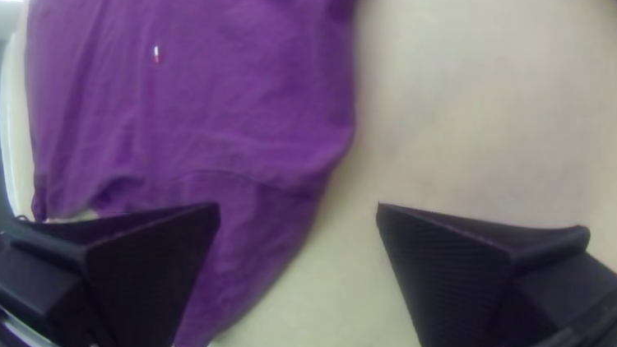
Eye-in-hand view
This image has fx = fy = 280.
distance camera to point (417, 19) (inches)	4.4
3D distance between point (454, 191) and point (293, 185) (inches)	3.1
camera range to point (237, 111) (inches)	5.5
point (454, 191) z distance from camera (inches)	4.8
point (262, 151) depth from viewpoint (inches)	5.4
closest to lens, point (293, 185) or point (171, 239)	point (171, 239)
distance point (237, 111) to point (417, 19) (inches)	4.0
